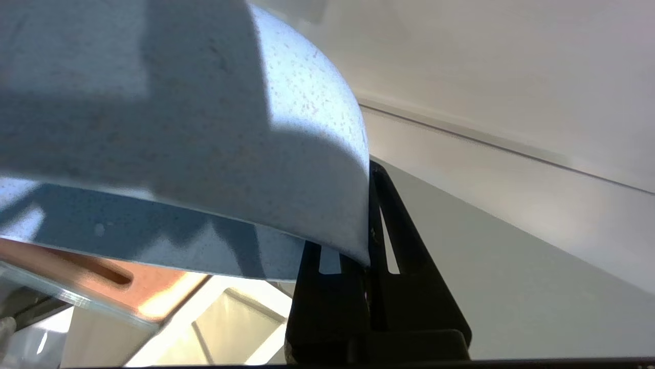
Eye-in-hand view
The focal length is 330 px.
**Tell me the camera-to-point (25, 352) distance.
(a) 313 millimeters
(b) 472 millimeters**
(b) 472 millimeters

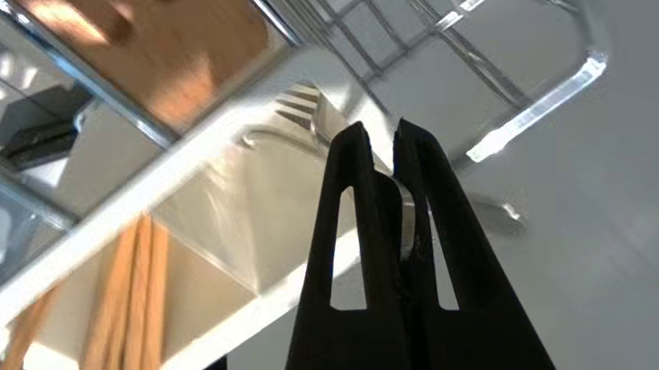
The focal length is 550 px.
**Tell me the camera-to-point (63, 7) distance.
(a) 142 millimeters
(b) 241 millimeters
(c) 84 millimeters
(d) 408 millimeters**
(a) 142 millimeters

